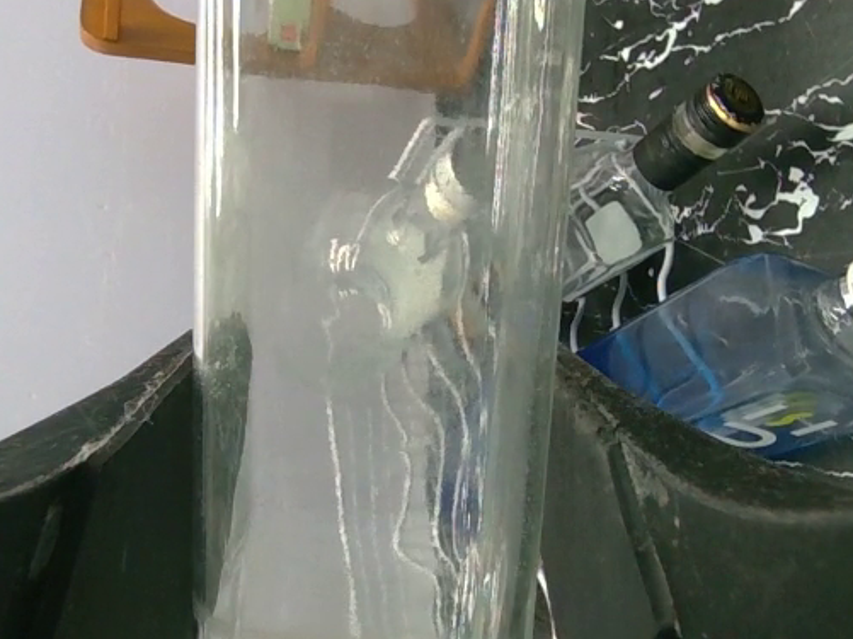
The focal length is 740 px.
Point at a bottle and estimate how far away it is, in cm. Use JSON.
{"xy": [761, 356], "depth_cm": 26.9}
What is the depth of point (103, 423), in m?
0.093
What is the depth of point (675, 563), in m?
0.064
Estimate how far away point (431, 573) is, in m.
0.103
